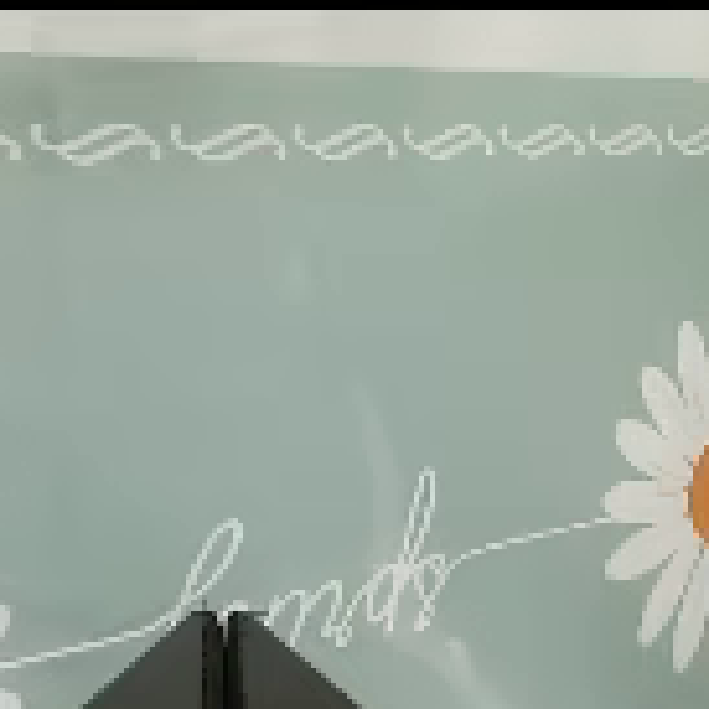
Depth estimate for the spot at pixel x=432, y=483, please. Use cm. About 34.1 cm.
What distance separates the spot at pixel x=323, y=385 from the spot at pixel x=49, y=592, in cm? About 8.8 cm.
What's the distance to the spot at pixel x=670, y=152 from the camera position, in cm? About 39.6 cm.
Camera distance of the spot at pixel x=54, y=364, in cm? About 27.2 cm.
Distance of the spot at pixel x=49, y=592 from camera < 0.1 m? No.
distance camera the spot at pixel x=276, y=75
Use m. About 0.307 m.
